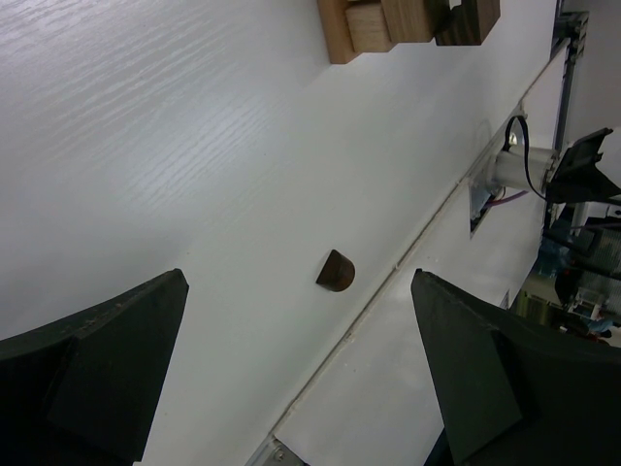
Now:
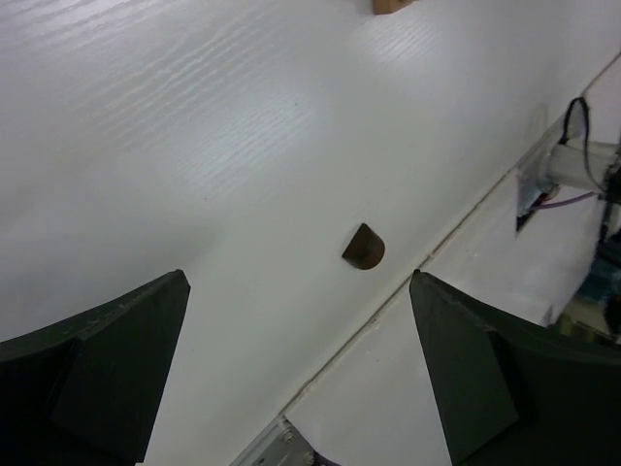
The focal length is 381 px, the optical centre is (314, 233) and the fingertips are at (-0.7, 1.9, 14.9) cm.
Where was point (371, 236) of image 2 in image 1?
[341, 261]
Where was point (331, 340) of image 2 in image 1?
[311, 358]
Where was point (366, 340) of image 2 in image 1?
[343, 354]
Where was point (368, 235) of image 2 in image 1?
[339, 260]
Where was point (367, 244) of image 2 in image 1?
[338, 268]
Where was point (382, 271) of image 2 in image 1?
[353, 289]
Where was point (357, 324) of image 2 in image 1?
[334, 341]
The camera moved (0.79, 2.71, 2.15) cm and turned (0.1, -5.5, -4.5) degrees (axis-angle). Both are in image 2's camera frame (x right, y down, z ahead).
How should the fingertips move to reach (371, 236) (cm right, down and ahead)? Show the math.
Match in image 1: (341, 261)
Lens distortion: small
Without the rotation = (341, 261) rotated by (-0.1, 5.5, 4.5) degrees = (376, 265)
Parallax in y = 265 - 236 = 29 px
Pixels from centre = 265 - 233 = 32 px
Depth = (focal length * move down - pixels from centre * move ahead) / parallax = (381 * 2.71 - 32 * 2.15) / 29 = (1032.51 - 68.8) / 29 = 963.71 / 29 = 33.2 cm
Right of the camera = (x - centre x) * depth / focal length = (371 - 314) * 33.2 / 381 = 5.0 cm
Down from the camera = (y - centre y) * depth / focal length = (236 - 233) * 33.2 / 381 = 0.3 cm
Offset = (right, down, depth) - fingertips = (5.0, 0.3, 33.2) - (-0.7, 1.9, 14.9) = (5.7, -1.6, 18.3) cm
Between the fingers? no
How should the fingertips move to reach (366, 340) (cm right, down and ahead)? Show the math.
Match in image 1: (343, 354)
Lens distortion: small, but the point shifts too little to triangulate reliably
Depth: about 38.9 cm
Right of the camera = (x - centre x) * depth / focal length = (366 - 314) * 38.9 / 381 = 5.3 cm
Down from the camera = (y - centre y) * depth / focal length = (340 - 233) * 38.9 / 381 = 10.9 cm
Offset = (right, down, depth) - fingertips = (5.3, 10.9, 38.9) - (-0.7, 1.9, 14.9) = (6.0, 9.0, 24.0) cm
Between the fingers? no
